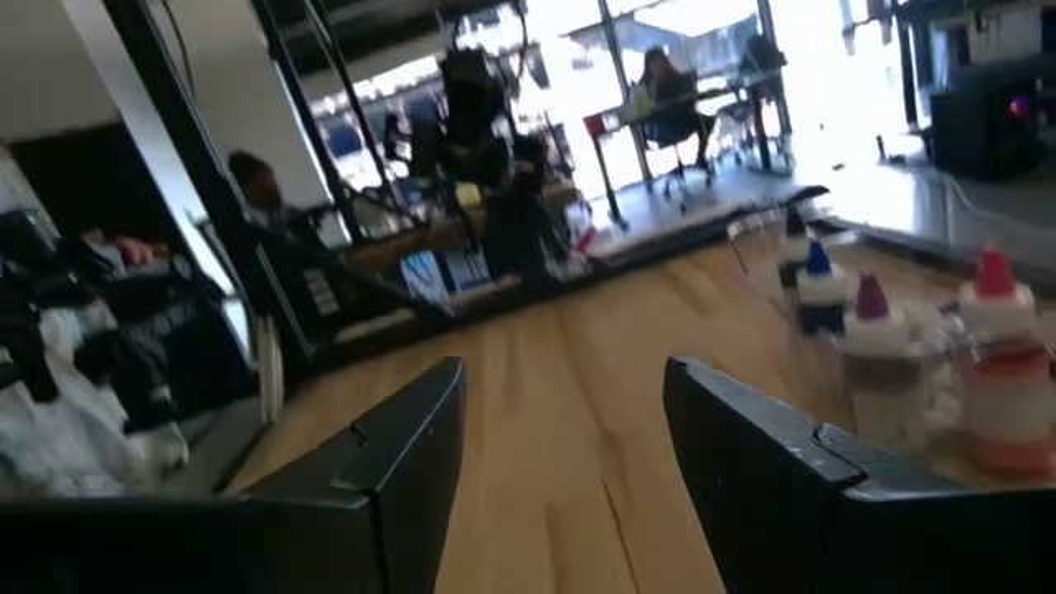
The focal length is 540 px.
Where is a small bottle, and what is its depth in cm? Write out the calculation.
Position in the image: (1007, 381)
Edges: (994, 247), (1014, 472)
Apparent size = √((1014 - 994)² + (472 - 247)²) = 226 px
True size ≈ 12.0 cm
Distance = focal length × true size / apparent size = 540 × 12.0 / 226 = 28.7 cm
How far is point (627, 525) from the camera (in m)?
0.325
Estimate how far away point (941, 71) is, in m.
3.392
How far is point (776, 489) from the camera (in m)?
0.068
